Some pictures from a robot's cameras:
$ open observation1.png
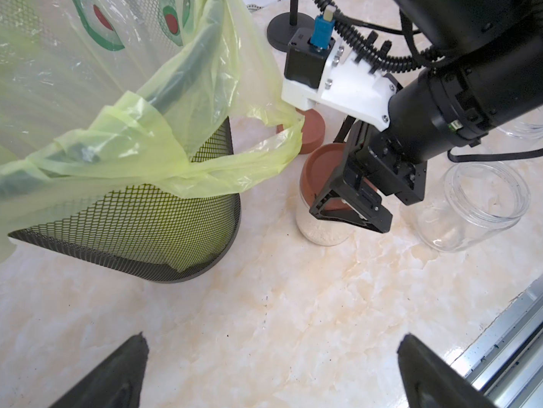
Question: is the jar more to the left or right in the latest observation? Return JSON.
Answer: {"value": "right"}

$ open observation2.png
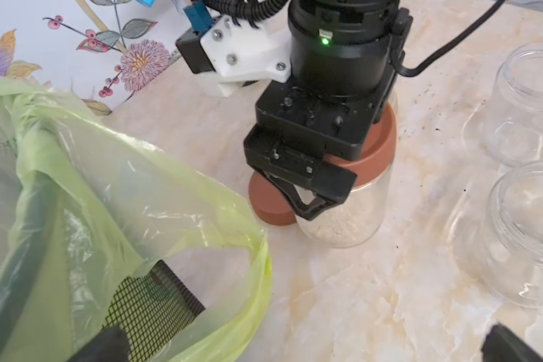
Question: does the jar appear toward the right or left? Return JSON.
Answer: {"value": "right"}

